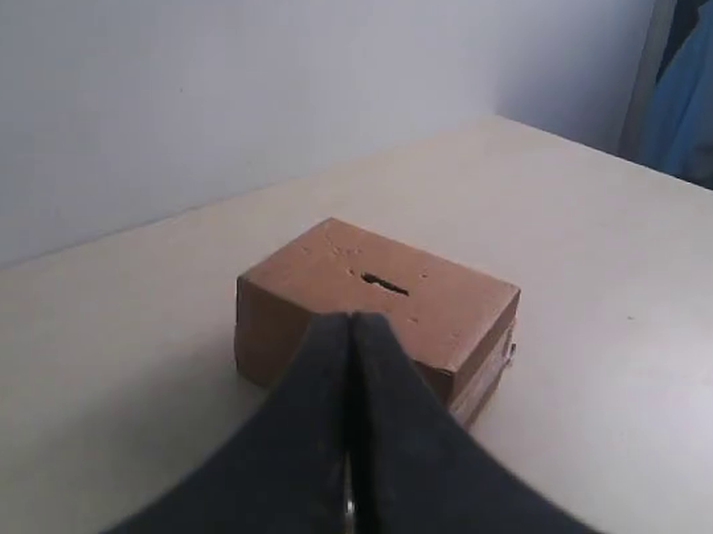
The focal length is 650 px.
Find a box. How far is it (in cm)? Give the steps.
Pixel: (450, 312)
Edge pixels: (237, 290), (511, 343)
Apparent size = √((511 − 237)² + (343 − 290)²) = 279 px
Actual size ≈ 23.1 cm
Distance from the camera = focal length × actual size ÷ apparent size = 650 × 23.1 ÷ 279 = 53.8 cm
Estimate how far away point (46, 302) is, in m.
0.66
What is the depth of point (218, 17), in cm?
75.1
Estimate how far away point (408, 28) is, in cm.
96.1
